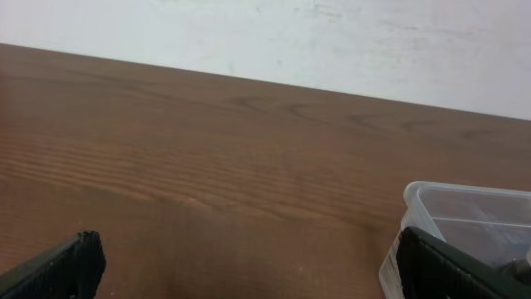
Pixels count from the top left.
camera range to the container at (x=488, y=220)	26 cm
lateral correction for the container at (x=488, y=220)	Right
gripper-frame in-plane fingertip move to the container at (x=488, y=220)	Right 21 cm; down 11 cm
